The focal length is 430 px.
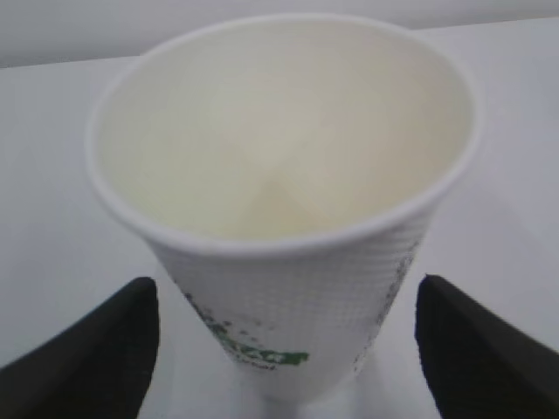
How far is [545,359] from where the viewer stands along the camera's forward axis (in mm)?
74

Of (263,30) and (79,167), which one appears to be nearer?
(263,30)

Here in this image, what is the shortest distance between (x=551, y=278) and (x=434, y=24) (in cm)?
27.6

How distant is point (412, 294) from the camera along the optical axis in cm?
18.4

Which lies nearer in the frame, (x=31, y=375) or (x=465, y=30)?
(x=31, y=375)

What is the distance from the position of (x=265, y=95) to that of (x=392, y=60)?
43 mm

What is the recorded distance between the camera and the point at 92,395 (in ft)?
0.25

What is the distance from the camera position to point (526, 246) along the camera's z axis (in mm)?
197

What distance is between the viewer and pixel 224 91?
135mm

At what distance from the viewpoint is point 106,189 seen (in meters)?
0.08

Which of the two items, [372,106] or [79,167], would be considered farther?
[79,167]

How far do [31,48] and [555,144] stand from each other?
395mm

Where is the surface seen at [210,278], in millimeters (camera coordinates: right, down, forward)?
(-12, 15, 76)

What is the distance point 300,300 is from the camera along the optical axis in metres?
0.08

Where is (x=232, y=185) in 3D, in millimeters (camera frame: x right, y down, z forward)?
(-17, -4, 152)

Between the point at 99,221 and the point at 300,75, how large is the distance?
5.66 inches

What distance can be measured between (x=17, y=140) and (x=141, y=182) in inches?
8.57

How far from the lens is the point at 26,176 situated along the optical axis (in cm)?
25.3

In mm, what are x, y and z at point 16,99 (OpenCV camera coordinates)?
(-191, -69, 314)

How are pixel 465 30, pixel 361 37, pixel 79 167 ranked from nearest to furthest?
1. pixel 361 37
2. pixel 79 167
3. pixel 465 30

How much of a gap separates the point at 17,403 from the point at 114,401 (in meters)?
0.02

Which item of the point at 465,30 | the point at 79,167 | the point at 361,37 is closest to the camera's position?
the point at 361,37

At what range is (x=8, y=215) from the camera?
232mm
